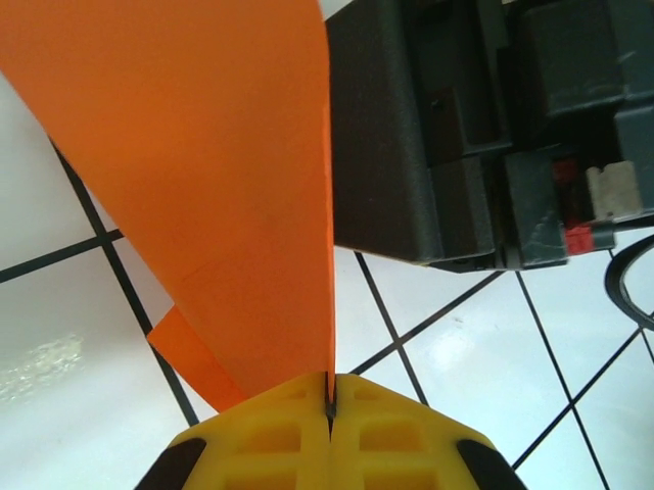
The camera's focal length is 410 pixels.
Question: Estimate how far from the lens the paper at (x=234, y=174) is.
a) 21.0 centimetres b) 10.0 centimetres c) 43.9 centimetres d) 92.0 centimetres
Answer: b)

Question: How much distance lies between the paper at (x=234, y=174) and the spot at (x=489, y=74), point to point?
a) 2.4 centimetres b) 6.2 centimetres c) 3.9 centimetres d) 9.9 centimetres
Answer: b)

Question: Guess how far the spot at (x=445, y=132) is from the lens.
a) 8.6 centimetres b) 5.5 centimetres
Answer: a)

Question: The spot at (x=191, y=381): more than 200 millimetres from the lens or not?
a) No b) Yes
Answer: a)

